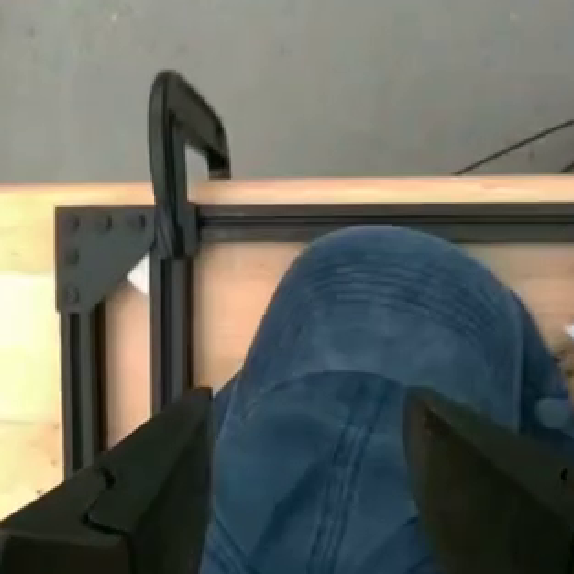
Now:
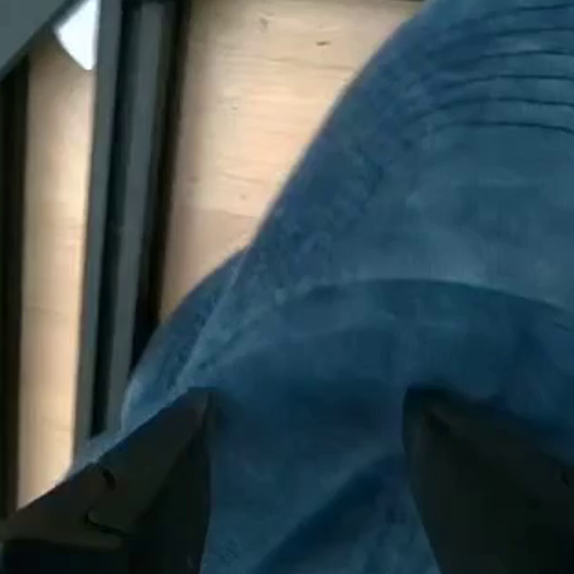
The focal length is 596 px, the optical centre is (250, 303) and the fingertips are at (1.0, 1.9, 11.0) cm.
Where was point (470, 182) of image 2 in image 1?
[334, 329]
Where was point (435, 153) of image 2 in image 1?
[319, 317]
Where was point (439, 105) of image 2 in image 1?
[317, 296]
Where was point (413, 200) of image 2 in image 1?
[313, 339]
